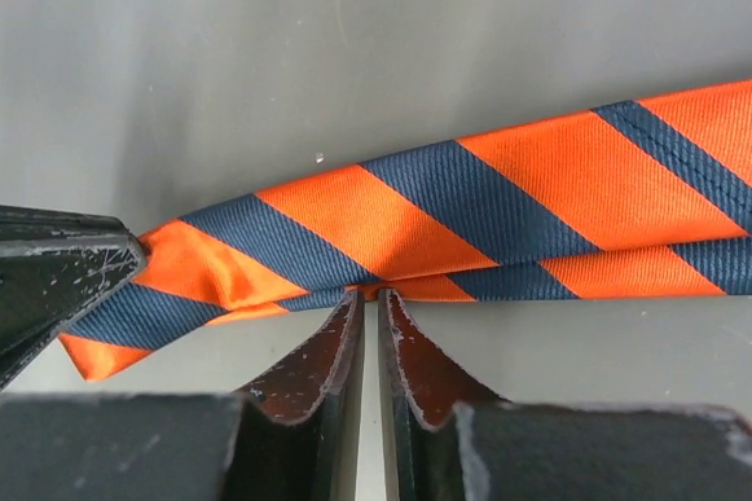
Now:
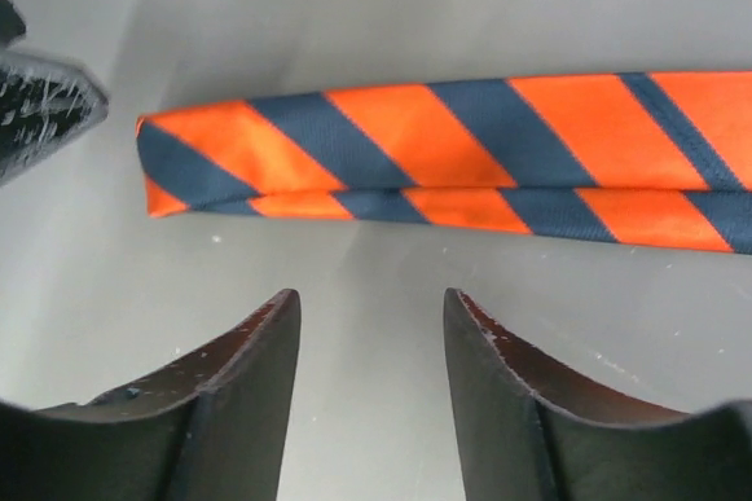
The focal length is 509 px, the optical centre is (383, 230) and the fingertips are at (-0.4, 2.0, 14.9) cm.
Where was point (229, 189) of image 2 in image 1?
[192, 315]
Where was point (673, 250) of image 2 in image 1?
[646, 300]
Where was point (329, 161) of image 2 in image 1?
[285, 267]
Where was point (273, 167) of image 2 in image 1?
[232, 283]
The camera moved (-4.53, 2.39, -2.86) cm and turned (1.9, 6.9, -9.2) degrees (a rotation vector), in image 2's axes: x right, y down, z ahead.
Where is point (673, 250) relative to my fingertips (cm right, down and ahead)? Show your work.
Match in image 1: (646, 300)
Lens distortion: small
Without the rotation = (646, 300) rotated by (-1.9, -6.9, 9.2) degrees = (559, 348)
Shift in x = 559 - 673 = -114 px
Pixels from centre = 559 - 383 = 176 px
Depth = (focal length × move right - pixels from centre × move ahead) / shift = (509 × (-4.53) - 176 × (-2.86)) / (-114) = (-2305.77 - (-503.36)) / (-114) = -1802.41 / (-114) = 15.8 cm
Right of the camera = (x - centre x) × depth / focal length = (673 - 383) × 15.8 / 509 = 9.0 cm
Down from the camera = (y - centre y) × depth / focal length = (250 - 230) × 15.8 / 509 = 0.6 cm
Offset = (right, down, depth) - fingertips = (9.0, 0.6, 15.8) - (-0.4, 2.0, 14.9) = (9.4, -1.4, 0.9) cm
Between the fingers? no
